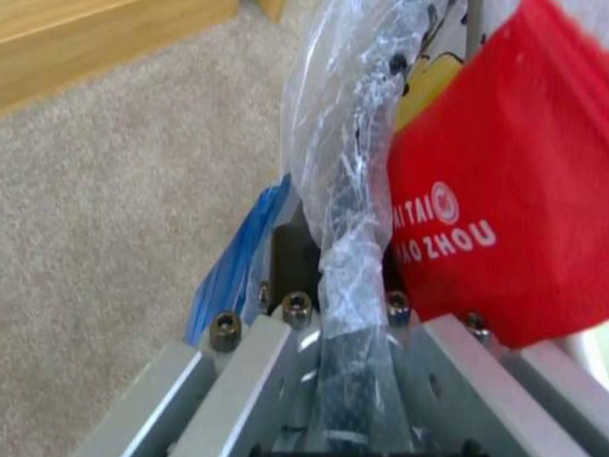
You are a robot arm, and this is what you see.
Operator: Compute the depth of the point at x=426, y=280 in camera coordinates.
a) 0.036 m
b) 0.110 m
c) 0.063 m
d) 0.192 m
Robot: b
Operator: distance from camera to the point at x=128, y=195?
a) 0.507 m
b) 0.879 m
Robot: a
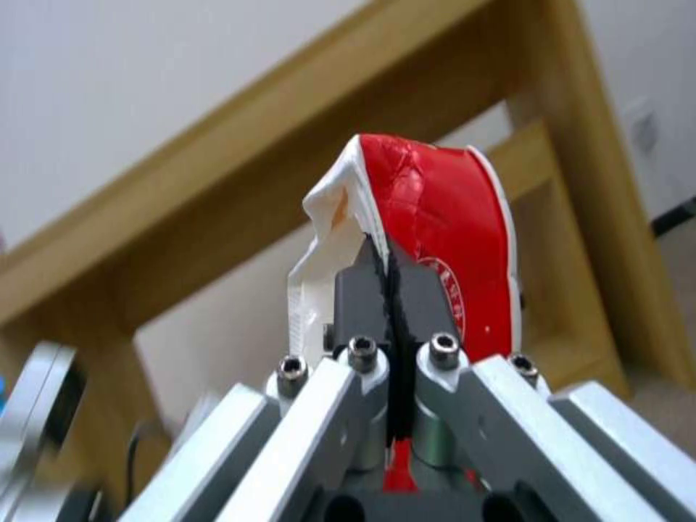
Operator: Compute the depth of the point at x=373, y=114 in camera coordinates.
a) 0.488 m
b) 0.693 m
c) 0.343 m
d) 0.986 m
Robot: d
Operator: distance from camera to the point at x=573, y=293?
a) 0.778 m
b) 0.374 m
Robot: a
